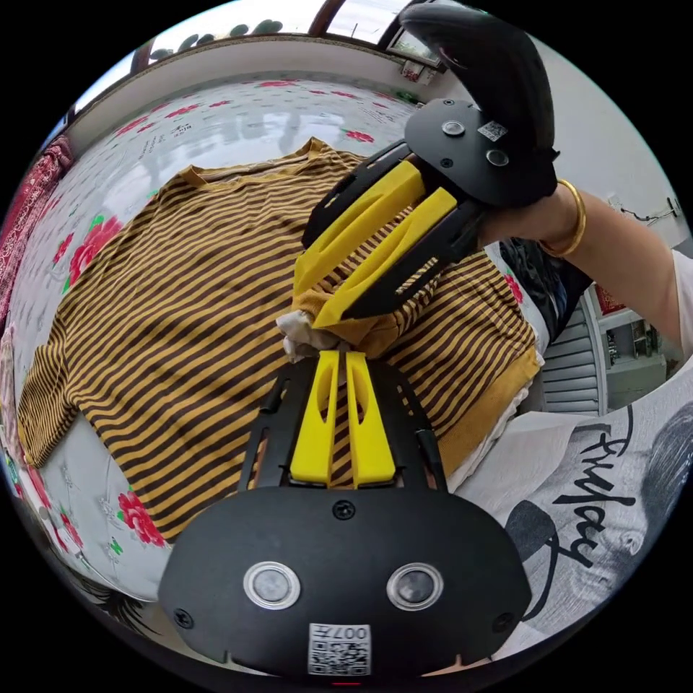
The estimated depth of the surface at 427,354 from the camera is 21.9 cm.
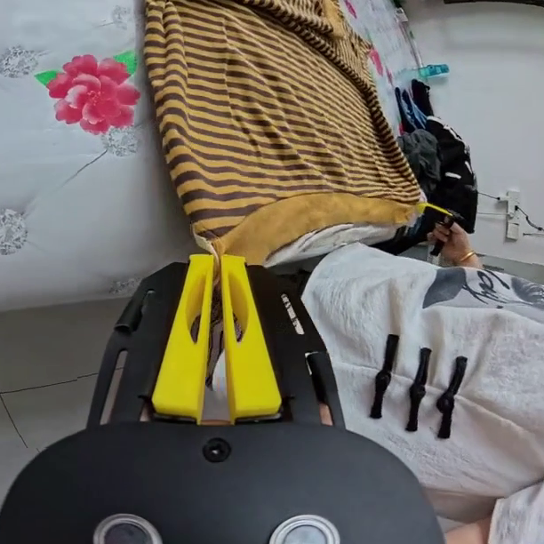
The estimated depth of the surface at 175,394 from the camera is 6.1 cm.
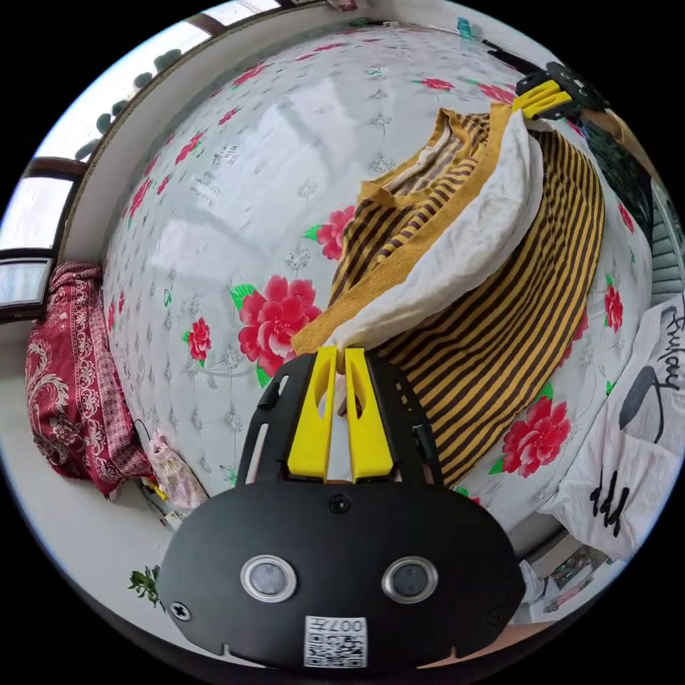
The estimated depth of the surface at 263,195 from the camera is 25.6 cm.
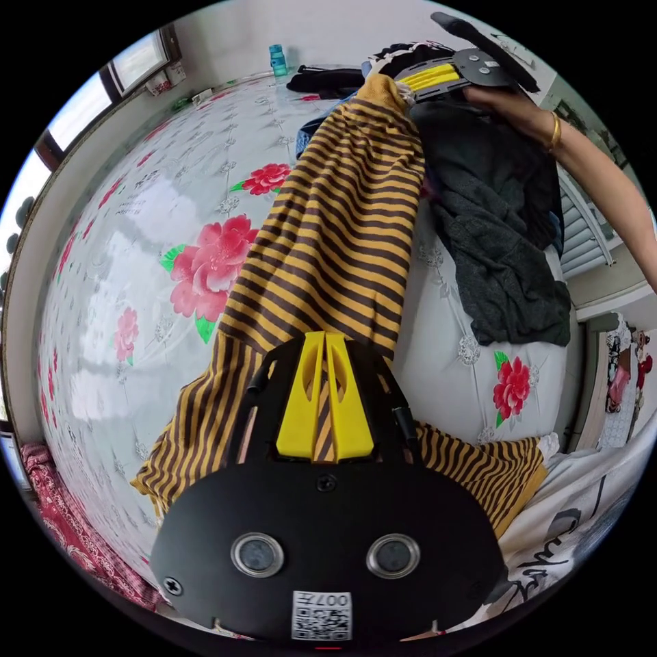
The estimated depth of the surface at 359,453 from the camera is 6.0 cm.
